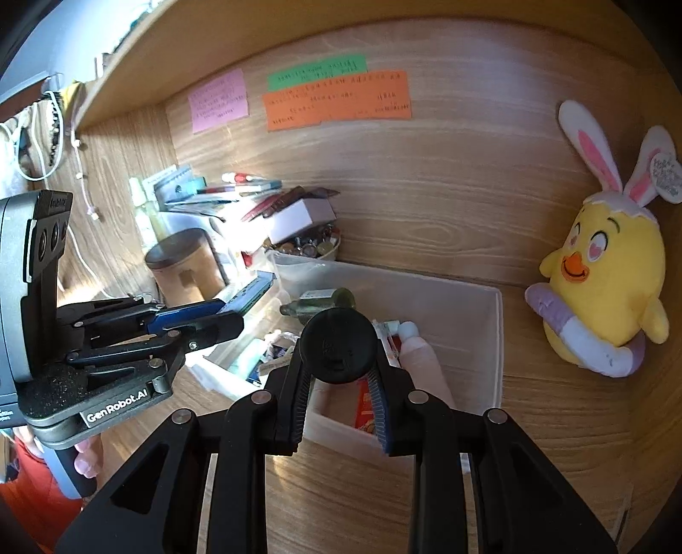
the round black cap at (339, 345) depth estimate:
9.4 centimeters
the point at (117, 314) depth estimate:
12.7 centimeters
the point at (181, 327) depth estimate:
12.8 centimeters
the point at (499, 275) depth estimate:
31.7 centimeters
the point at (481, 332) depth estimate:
22.8 centimeters
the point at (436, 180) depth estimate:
28.9 centimeters
